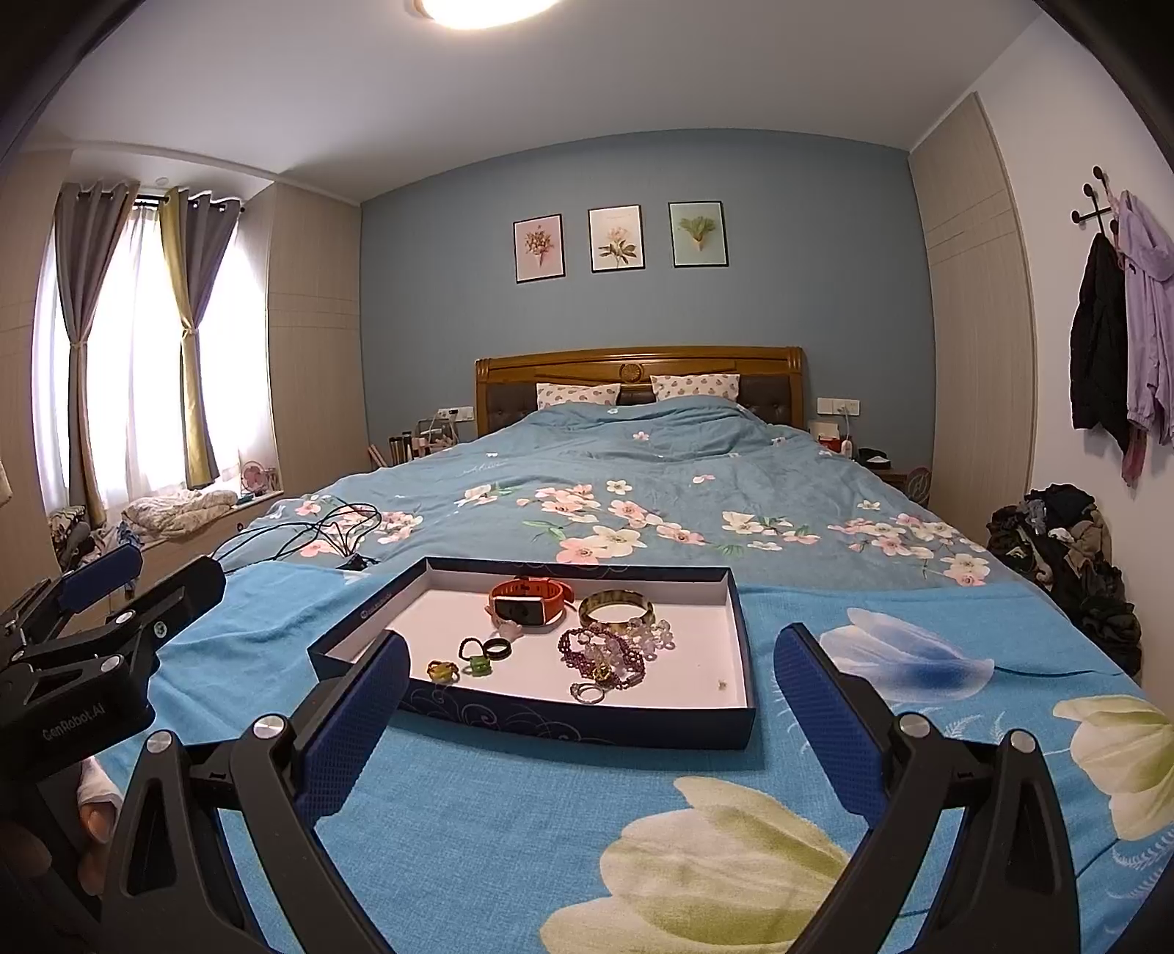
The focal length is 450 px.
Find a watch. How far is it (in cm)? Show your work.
Location: (527, 601)
Opposite edges: (489, 602), (569, 602)
Size in the image = 569 − 489 = 80 px
Actual size ≈ 6.8 cm
Depth = focal length × actual size ÷ size in the image = 450 × 6.8 ÷ 80 = 38.2 cm
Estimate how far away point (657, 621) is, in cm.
36.1
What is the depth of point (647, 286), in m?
2.20
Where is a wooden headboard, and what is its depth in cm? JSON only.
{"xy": [772, 372], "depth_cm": 208.9}
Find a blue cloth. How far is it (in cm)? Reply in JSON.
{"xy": [462, 836], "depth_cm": 16.8}
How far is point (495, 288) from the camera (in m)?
2.38
